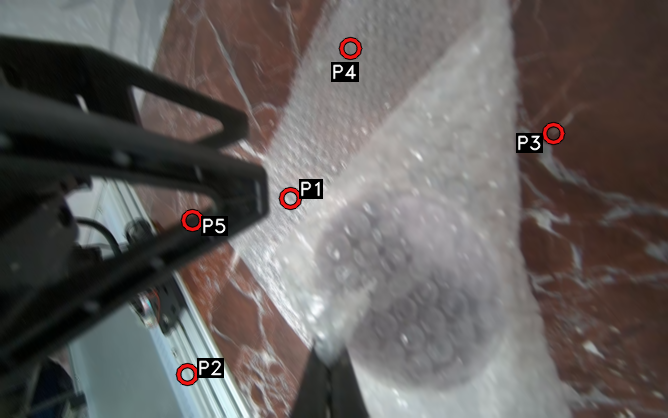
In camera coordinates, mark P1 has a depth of 255 mm.
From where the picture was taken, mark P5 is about 67 mm away.
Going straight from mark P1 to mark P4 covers 149 mm.
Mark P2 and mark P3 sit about 481 mm from each other.
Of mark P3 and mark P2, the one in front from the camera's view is mark P3.
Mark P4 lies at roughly 222 mm from the camera.
